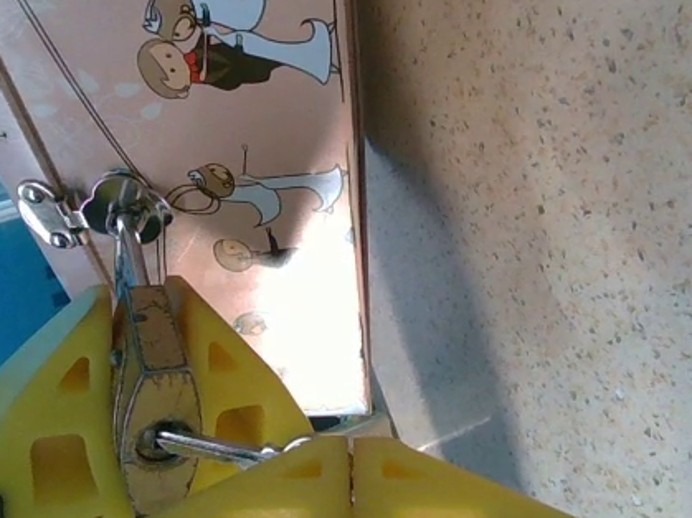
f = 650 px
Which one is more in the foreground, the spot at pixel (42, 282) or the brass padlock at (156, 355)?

brass padlock at (156, 355)

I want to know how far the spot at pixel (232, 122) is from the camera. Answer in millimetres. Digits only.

160

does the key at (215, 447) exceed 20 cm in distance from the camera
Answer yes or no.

no

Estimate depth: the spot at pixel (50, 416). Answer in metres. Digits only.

0.105

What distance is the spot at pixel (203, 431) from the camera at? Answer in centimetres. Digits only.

11.4

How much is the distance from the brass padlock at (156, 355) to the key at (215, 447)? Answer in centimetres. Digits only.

1.9

